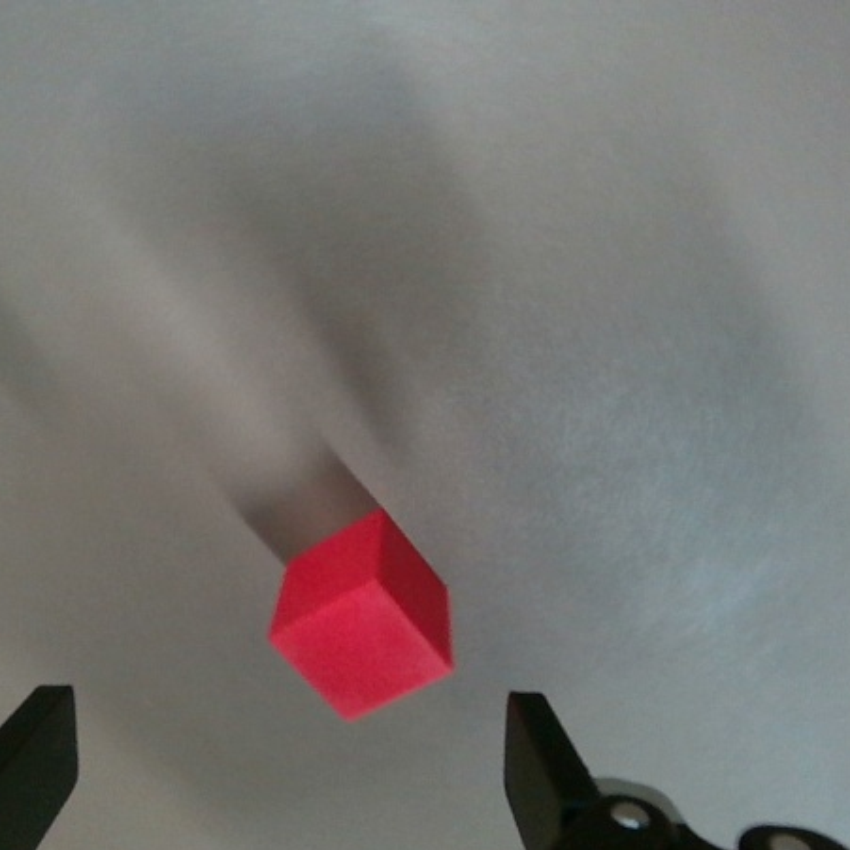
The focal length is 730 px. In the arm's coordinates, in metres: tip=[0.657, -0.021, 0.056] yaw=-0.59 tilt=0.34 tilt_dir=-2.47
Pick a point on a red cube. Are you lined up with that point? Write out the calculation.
Red cube: at (359, 626)
Where the gripper would land: (302, 686)
Error right in the picture ~ 0.014 m
Error up in the picture ~ 0.019 m
Picture right, in the arm's axes = (cos(yaw), sin(yaw)) = (cos(-0.59), sin(-0.59)) = (0.831, -0.556)
Picture up, in the arm's axes = (-sin(yaw), cos(yaw)) = (0.556, 0.831)
Move = error right * picture right + error up * picture up = 0.014 * (0.831, -0.556) + 0.019 * (0.556, 0.831) = (0.022, 0.008) m
Goal = tip + move = (0.657, -0.021) + (0.022, 0.008) = (0.679, -0.013) m
Distance to move = sqrt(0.022**2 + 0.008**2) = 0.023 m
Lined up (within 0.02 m)? 0.023 >= 0.02, so no
